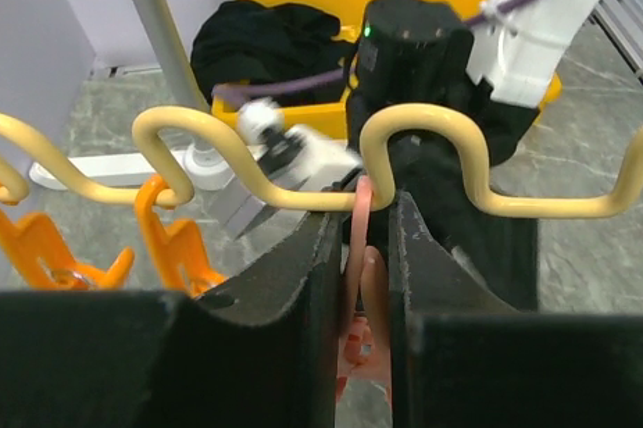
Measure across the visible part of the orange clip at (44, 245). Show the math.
Physical span ≈ 1.9 cm
Edge pixels: (26, 282), (54, 226)
Span in the image = √((54 − 26)² + (282 − 226)²) = 63 px
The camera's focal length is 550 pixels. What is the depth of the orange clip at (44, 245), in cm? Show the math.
Depth = focal length × physical span / span in the image = 550 × 1.9 / 63 = 16.6 cm
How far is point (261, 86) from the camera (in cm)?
60.5
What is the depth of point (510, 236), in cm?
29.9
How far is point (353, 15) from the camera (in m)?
0.752
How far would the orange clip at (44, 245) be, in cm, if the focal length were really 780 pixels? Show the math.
Depth = focal length × physical span / span in the image = 780 × 1.9 / 63 = 23.5 cm
